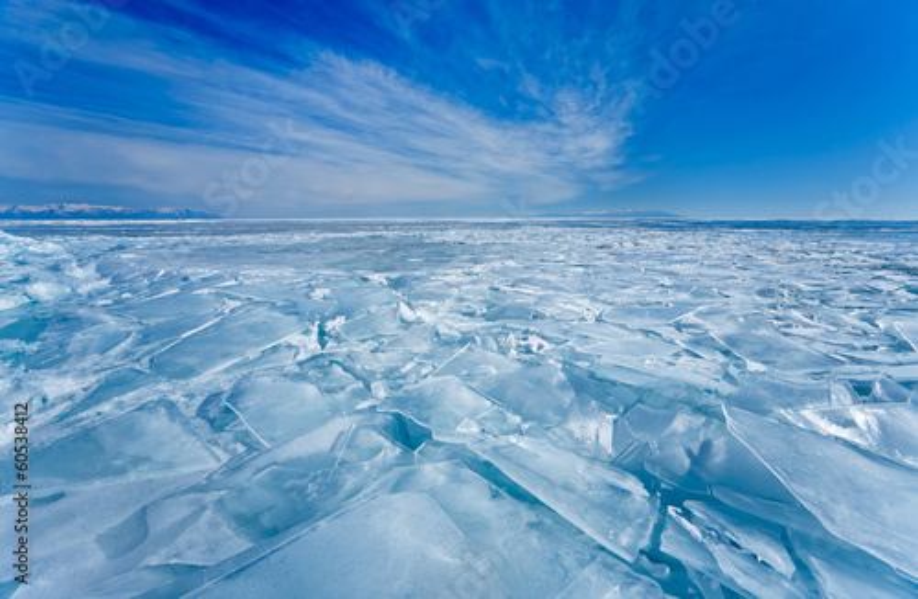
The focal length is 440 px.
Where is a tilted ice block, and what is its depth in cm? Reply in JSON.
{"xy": [125, 449], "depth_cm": 246.4}
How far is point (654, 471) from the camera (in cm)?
230.7
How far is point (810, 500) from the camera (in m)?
1.972
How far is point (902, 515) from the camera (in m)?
1.914
